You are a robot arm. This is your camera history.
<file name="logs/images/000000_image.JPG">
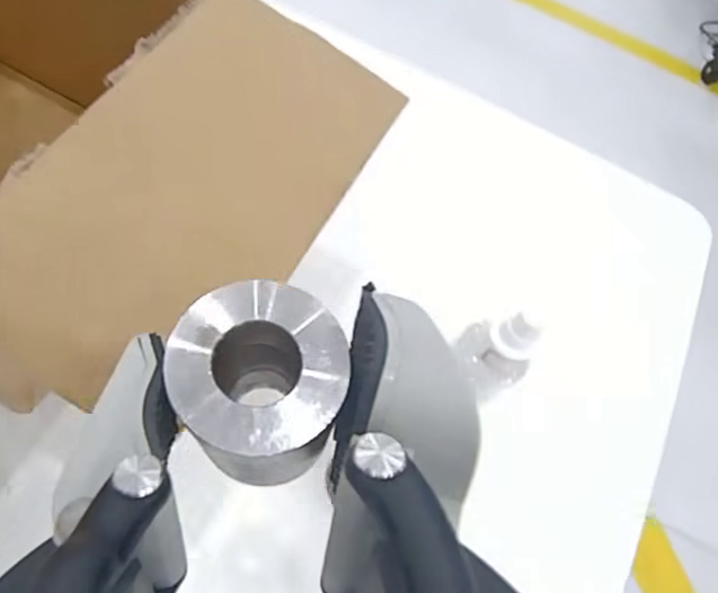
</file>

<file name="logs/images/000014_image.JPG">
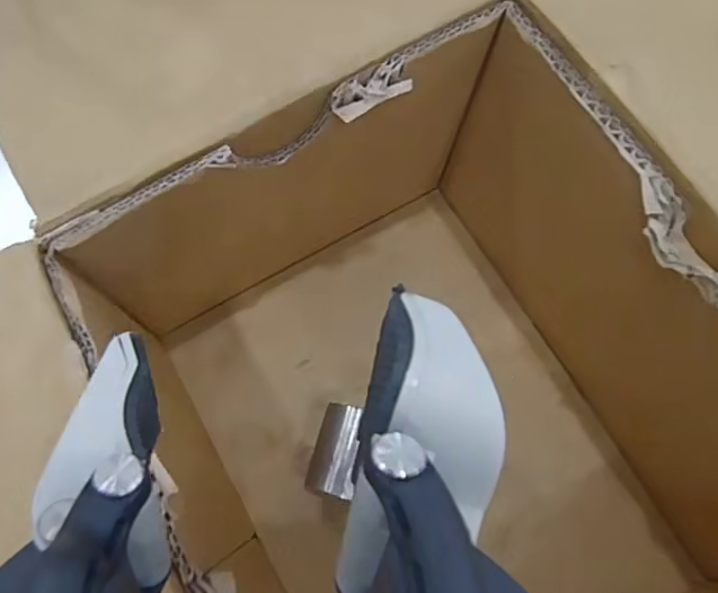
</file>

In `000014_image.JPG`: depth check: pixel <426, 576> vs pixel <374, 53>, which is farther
pixel <374, 53>

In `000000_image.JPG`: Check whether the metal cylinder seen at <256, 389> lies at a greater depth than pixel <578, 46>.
no

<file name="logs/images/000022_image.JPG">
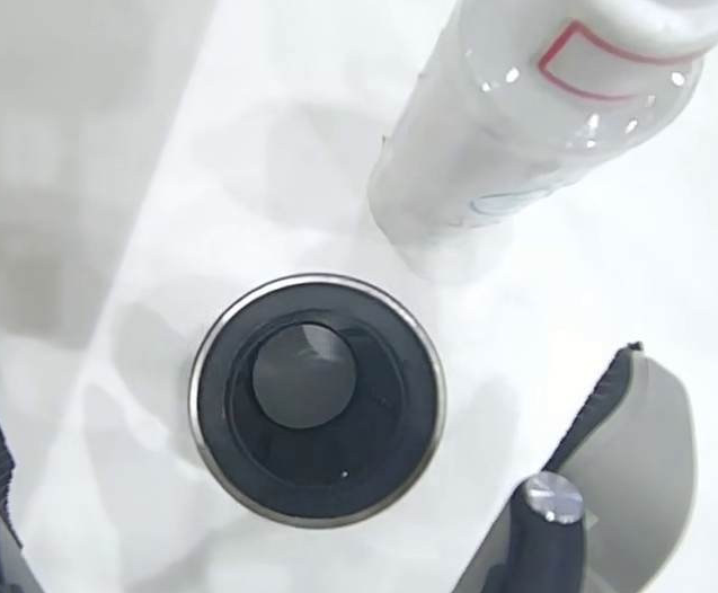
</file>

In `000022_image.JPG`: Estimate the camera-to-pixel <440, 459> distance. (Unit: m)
0.175

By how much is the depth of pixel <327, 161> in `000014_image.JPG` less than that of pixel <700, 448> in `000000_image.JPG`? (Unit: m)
0.876

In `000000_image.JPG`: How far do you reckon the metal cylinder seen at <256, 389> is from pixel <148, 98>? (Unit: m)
0.189

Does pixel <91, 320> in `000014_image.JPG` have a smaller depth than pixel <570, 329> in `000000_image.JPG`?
yes

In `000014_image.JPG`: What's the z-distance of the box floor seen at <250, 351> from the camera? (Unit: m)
0.343

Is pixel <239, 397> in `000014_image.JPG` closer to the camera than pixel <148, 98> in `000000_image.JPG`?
no

